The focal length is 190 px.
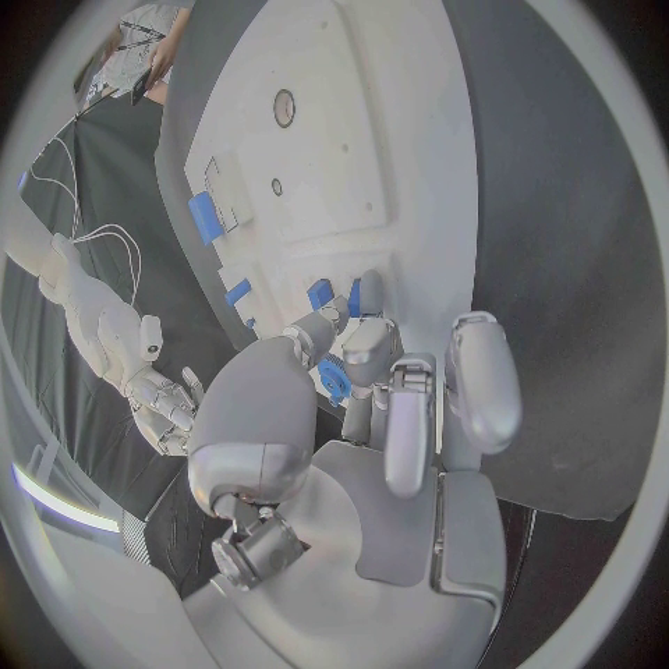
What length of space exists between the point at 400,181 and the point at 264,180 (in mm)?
123

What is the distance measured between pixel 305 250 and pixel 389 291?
0.081 metres

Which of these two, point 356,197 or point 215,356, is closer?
point 356,197

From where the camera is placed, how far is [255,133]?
0.382 feet

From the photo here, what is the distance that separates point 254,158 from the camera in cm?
13.4

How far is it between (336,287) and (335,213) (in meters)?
0.051

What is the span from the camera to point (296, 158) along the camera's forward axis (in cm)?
11.2

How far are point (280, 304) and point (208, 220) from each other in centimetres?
15.7

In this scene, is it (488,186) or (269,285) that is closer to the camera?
(488,186)

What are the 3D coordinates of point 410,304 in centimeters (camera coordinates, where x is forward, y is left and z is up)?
(12.9, -5.2, 1.8)

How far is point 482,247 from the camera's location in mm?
82

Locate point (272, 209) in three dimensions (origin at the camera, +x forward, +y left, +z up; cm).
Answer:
(15.7, 6.1, 9.5)

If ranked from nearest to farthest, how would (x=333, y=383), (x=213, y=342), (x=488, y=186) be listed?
1. (x=488, y=186)
2. (x=333, y=383)
3. (x=213, y=342)

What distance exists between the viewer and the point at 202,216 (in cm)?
21.4

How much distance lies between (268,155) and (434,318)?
0.546ft

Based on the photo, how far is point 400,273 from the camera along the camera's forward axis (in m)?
0.120

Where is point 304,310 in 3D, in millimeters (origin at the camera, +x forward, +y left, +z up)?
(209, 37, 23)

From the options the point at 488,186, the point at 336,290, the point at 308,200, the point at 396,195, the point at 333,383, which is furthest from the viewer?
the point at 333,383

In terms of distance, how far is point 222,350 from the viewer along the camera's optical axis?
122.4cm

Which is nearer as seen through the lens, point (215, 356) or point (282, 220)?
point (282, 220)

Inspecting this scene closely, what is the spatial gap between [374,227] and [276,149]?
0.307 ft

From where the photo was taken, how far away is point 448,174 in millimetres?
72

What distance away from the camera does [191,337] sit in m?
1.011
